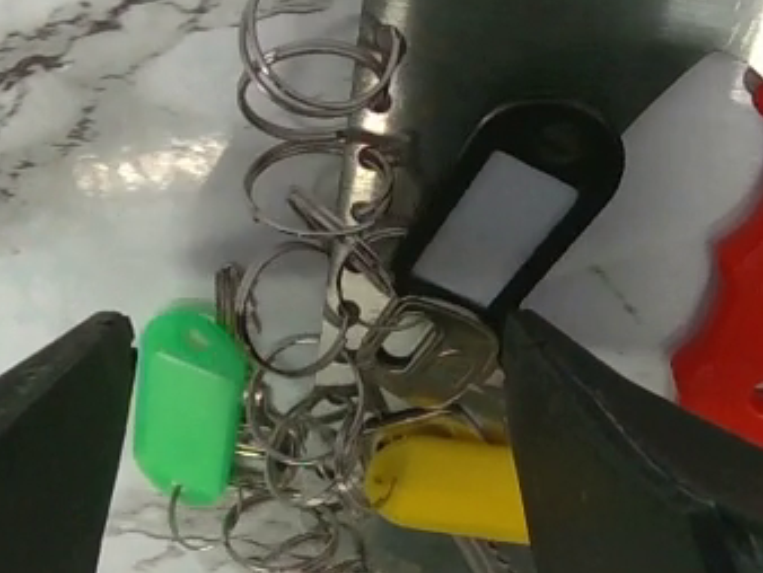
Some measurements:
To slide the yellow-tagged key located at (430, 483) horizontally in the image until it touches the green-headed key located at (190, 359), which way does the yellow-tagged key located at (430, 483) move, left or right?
left
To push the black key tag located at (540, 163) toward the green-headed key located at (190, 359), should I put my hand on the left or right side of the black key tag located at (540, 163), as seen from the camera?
right
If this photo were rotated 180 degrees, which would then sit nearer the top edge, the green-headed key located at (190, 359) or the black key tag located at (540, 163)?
the green-headed key
